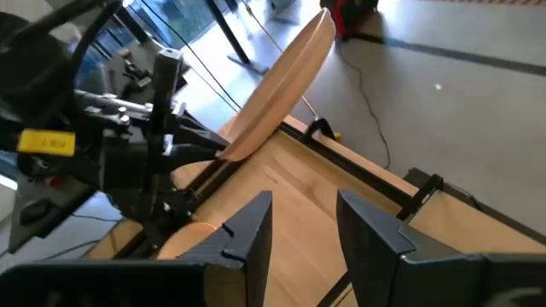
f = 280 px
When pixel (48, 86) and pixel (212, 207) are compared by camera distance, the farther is pixel (212, 207).
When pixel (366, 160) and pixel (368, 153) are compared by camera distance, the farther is pixel (368, 153).
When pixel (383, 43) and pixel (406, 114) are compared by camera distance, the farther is pixel (383, 43).
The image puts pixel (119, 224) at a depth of 30 inches.
